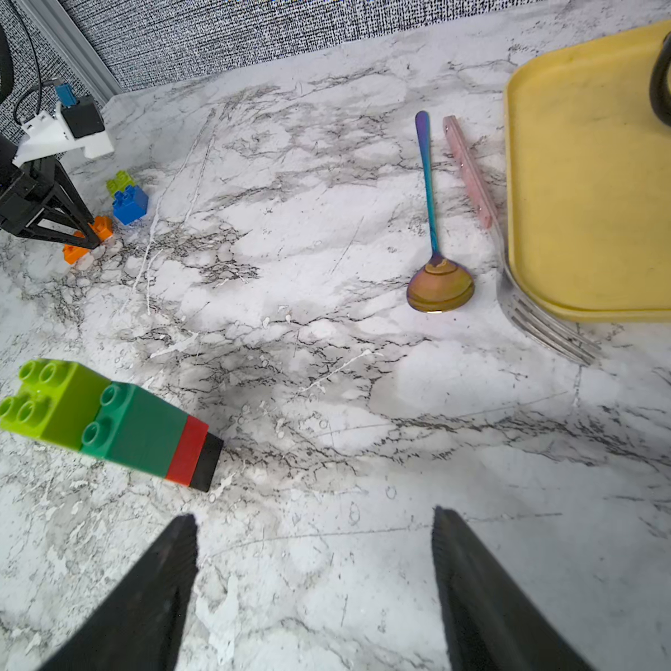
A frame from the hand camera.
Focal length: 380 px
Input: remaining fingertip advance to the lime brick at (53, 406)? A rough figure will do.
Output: Approximately 6 centimetres.
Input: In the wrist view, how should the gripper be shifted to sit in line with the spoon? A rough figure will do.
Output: Right 8 centimetres and up 1 centimetre.
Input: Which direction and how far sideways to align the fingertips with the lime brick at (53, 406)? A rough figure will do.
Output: Left 11 centimetres.
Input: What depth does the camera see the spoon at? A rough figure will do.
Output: Approximately 23 centimetres.
